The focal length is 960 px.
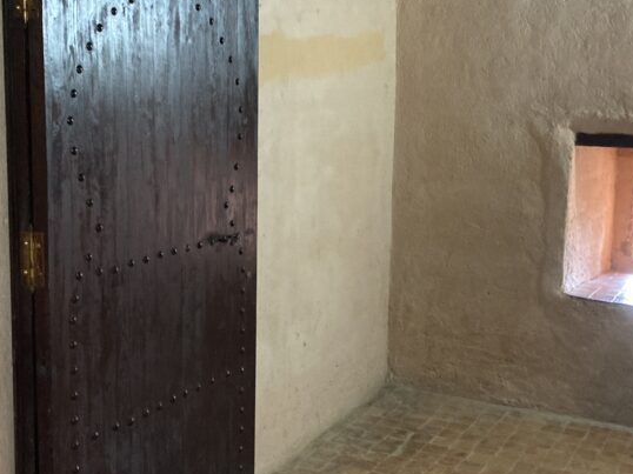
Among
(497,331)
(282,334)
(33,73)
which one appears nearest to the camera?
(33,73)

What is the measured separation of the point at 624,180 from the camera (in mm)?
7541

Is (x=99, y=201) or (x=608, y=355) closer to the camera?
(x=99, y=201)

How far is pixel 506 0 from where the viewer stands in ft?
21.2

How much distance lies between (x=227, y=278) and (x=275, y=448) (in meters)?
1.39

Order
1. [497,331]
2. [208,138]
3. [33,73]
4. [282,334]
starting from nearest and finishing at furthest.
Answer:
[33,73] → [208,138] → [282,334] → [497,331]

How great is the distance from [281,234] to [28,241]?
2038 millimetres

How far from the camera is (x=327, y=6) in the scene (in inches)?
231

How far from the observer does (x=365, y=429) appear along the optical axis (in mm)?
6399

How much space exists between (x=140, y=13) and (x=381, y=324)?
361 centimetres

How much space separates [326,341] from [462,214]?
1.39m

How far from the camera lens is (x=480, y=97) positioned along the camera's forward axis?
21.8ft

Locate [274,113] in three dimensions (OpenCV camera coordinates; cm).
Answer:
(-24, -70, 542)

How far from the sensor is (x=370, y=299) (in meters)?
6.85

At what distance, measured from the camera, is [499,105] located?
658 centimetres

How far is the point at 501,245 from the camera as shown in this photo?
6699 millimetres

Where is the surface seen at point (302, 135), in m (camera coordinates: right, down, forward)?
(-0.08, -0.61, 5.74)

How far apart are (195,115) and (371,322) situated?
2.86 m

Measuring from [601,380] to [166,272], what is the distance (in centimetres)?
346

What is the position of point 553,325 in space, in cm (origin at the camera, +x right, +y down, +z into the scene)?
(162, 60, 662)

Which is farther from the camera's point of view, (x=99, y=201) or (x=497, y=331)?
(x=497, y=331)

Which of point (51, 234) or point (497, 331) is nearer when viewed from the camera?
point (51, 234)

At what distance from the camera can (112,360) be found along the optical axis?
4152 mm
